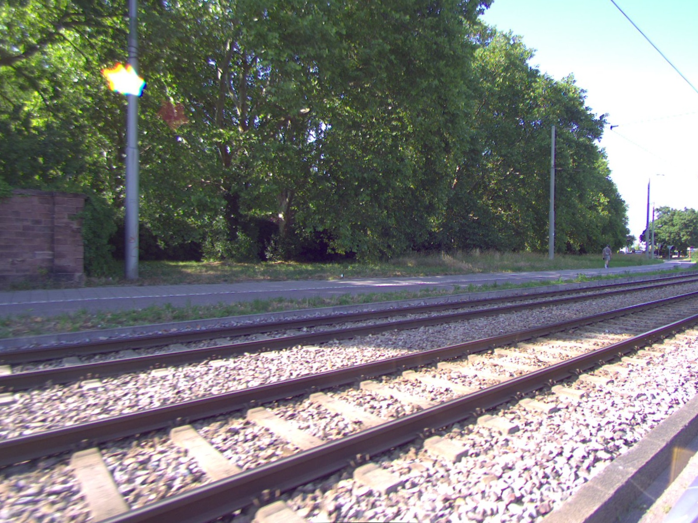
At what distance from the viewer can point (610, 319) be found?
9.05m

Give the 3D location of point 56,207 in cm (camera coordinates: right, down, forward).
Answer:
(-728, -131, 1113)

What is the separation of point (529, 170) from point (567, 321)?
3460 cm

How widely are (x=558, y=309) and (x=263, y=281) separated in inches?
338

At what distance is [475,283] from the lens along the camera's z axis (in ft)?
45.8

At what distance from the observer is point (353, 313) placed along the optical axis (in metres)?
8.68

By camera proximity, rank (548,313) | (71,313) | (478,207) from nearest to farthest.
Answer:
(71,313), (548,313), (478,207)

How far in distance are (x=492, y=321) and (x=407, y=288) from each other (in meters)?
4.24

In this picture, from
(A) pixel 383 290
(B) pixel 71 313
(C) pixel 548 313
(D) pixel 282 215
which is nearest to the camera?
(B) pixel 71 313

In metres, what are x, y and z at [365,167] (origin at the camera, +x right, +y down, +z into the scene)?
(0.70, -3.83, 18.19)

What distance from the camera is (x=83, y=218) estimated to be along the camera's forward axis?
11.3 metres

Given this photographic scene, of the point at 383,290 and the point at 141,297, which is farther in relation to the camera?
the point at 383,290

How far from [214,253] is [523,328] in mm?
16287

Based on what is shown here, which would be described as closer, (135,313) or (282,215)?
(135,313)

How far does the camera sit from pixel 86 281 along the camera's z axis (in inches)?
460

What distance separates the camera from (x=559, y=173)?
36814 millimetres

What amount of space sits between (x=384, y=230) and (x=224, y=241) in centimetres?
1280

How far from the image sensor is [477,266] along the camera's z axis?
73.3 ft

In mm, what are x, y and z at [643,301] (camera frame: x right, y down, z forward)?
(8617, 1119, 12290)

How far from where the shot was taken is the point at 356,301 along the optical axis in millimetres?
10264

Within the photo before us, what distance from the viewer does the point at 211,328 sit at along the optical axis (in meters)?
6.88

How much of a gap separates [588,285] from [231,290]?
47.3 feet

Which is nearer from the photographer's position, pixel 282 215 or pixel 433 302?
pixel 433 302
